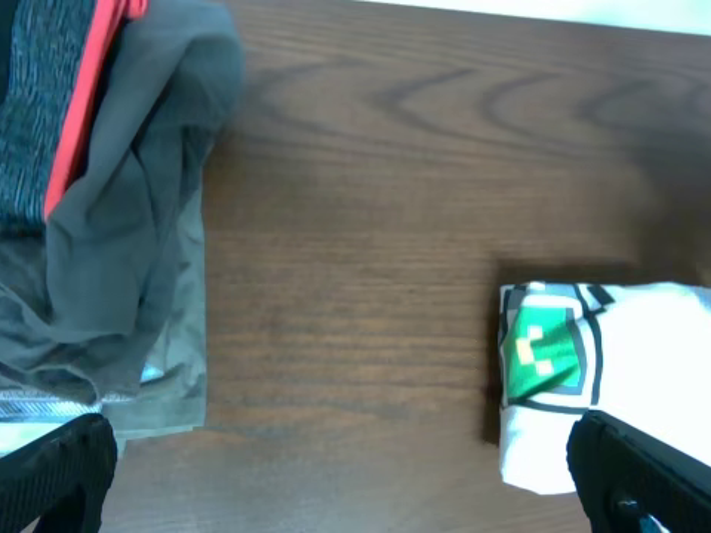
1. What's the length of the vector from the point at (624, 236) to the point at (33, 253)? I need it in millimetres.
445 mm
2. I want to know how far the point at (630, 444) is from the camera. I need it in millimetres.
78 mm
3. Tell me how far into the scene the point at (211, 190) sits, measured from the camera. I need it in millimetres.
341 mm
